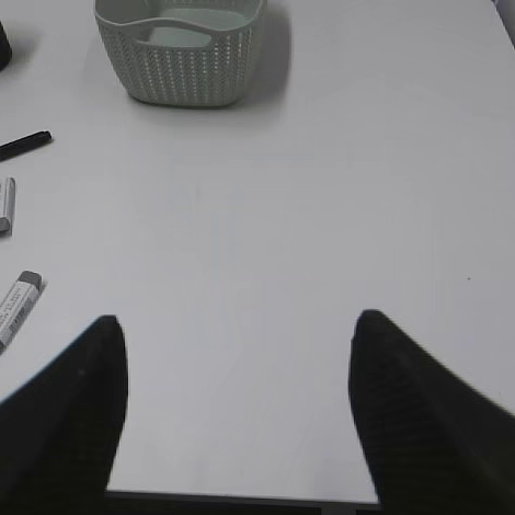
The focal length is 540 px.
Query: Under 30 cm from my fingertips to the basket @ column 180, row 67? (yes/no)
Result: No.
